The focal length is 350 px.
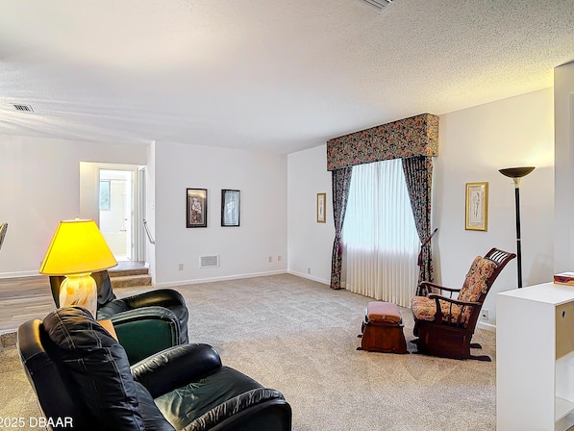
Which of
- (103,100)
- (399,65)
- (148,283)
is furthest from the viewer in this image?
(148,283)

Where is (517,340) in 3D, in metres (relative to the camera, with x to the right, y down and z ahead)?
(1.38, 0.75, 2.09)

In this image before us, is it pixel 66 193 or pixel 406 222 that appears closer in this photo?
pixel 406 222

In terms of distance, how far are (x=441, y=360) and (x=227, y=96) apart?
3.49m

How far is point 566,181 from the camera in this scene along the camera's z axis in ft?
9.55

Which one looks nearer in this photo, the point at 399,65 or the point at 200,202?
the point at 399,65

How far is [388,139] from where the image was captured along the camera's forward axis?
5.04 m

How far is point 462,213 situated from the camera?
14.3 feet

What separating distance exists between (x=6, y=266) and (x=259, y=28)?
6447mm

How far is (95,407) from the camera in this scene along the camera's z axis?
116 cm

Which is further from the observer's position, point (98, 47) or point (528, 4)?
point (98, 47)

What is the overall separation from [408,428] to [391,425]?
10cm

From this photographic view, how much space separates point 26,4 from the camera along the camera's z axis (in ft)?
7.03

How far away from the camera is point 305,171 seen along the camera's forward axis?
726 cm

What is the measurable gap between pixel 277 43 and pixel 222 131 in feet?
10.4

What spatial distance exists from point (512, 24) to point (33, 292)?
6.37m

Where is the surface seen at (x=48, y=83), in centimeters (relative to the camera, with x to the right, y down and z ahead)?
(-235, -131, 351)

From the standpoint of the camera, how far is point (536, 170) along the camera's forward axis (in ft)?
12.0

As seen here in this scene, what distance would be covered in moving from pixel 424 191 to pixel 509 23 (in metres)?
2.58

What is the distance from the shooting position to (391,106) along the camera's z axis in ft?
13.8

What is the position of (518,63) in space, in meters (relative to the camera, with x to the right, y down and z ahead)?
(1.96, -1.28, 2.93)

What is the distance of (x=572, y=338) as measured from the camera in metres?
2.12

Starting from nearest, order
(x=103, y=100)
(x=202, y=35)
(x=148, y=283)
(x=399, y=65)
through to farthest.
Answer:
(x=202, y=35)
(x=399, y=65)
(x=103, y=100)
(x=148, y=283)
